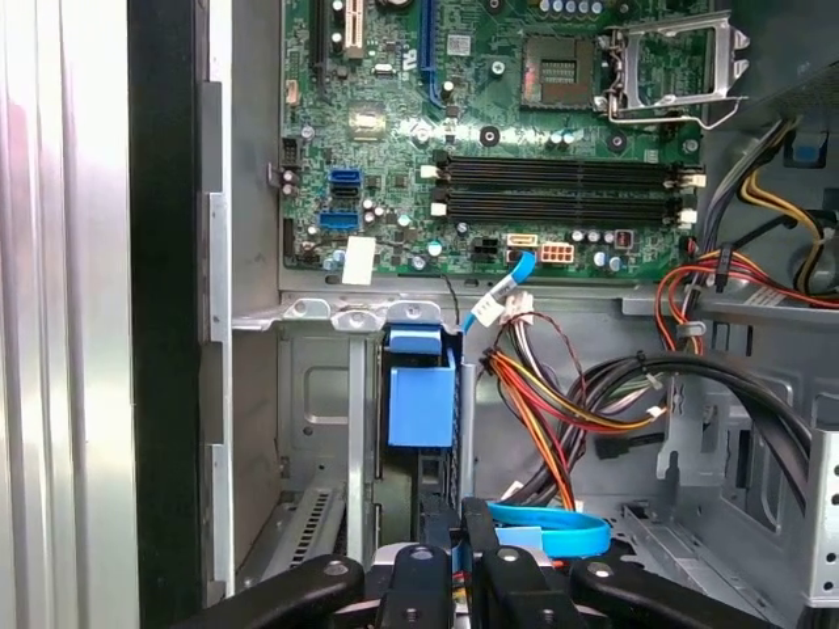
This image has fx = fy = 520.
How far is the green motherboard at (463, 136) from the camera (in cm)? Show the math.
True size ≈ 24.4 cm
Edges: (282, 133), (700, 140)
Size in the image = √((700 - 282)² + (140 - 133)²) = 418 px
Depth = focal length × true size / size in the image = 520 × 24.4 / 418 = 30.4 cm
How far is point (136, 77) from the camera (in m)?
0.144
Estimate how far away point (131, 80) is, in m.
0.144
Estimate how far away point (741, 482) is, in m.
0.325
